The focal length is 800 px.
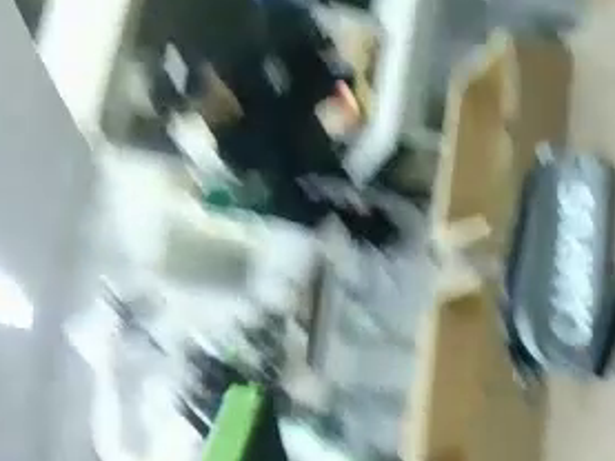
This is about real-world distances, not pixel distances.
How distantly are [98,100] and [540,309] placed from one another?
550.4 cm

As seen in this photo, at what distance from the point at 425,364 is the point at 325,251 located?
5.143 ft

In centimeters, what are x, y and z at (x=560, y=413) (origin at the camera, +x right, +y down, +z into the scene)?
(25.6, 19.3, 78.3)

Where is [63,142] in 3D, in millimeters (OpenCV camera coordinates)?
(-1717, -586, 5409)

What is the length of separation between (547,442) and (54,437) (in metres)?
5.452

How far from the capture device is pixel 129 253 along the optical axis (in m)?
5.941

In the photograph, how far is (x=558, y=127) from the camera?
2.869 ft

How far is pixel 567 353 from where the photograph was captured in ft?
2.339

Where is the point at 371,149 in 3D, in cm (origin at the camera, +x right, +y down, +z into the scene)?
(17.4, -22.1, 217.2)

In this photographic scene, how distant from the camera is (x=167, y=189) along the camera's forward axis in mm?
5935

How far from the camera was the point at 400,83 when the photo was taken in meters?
2.035

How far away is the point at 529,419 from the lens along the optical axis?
819 millimetres

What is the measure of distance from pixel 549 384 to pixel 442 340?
7.98 inches

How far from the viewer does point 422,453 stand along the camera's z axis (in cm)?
98.3

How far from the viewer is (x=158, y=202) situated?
19.479 feet

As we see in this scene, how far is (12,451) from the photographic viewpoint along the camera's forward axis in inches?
197.66
